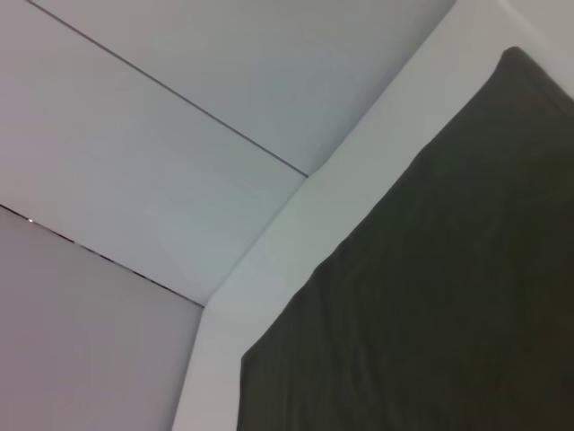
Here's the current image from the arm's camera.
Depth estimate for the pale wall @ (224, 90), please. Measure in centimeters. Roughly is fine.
Close to 85 cm.
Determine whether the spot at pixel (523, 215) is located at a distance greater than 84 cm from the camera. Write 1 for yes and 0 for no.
0
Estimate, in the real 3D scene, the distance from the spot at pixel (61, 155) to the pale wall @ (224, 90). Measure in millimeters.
I get 322 mm.
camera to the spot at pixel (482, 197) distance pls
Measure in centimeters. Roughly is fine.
That's 46 cm.
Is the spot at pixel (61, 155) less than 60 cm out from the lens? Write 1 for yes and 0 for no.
0
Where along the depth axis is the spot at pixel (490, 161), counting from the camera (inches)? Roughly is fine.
That's 19 in.
